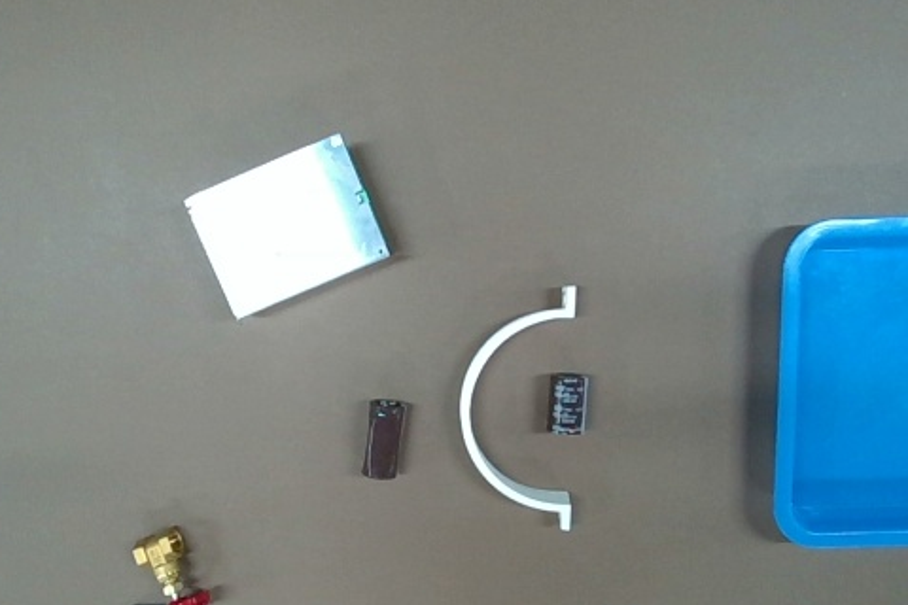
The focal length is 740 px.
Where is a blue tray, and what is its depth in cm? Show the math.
Pixel: (903, 443)
Endpoints: (902, 218), (902, 543)
Size in pixels = 543 − 218 = 325 px
True size ≈ 26.1 cm
Depth = focal length × true size ÷ size in pixels = 740 × 26.1 ÷ 325 = 59.4 cm
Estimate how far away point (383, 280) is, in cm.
59.9
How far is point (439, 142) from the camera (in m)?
0.58
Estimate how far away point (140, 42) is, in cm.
57.3
